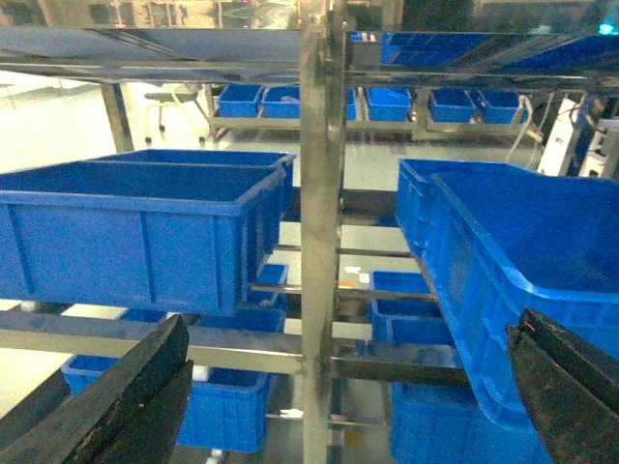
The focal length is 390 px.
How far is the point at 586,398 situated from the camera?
0.252ft

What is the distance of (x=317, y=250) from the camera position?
0.42m

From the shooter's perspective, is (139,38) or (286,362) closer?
(139,38)

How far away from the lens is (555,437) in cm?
8.5

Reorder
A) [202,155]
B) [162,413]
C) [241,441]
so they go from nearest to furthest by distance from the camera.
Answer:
[162,413] < [241,441] < [202,155]

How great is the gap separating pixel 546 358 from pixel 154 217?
50.3 cm

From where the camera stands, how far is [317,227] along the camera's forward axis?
0.40 m

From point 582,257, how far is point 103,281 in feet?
2.73

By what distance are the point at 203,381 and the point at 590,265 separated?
777mm

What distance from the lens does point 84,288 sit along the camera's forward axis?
566 millimetres

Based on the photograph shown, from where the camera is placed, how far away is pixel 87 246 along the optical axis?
21.20 inches

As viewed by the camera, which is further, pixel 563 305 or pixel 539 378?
pixel 563 305

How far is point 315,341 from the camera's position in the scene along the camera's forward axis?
486 millimetres

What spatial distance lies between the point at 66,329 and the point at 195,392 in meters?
0.30

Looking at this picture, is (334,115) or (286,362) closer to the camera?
(334,115)

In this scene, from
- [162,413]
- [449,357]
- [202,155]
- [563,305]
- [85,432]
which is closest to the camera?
[85,432]

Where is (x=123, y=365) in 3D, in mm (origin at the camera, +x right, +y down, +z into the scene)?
(-41, 26, 82)

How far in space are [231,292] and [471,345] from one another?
319mm

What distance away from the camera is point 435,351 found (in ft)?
1.68

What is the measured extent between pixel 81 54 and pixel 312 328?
0.49 meters

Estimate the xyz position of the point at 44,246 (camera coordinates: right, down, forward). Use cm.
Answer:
(-38.4, 0.8, 54.7)

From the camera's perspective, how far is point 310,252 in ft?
1.38

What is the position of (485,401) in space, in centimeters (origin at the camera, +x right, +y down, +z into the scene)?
(17.6, 17.1, 41.2)
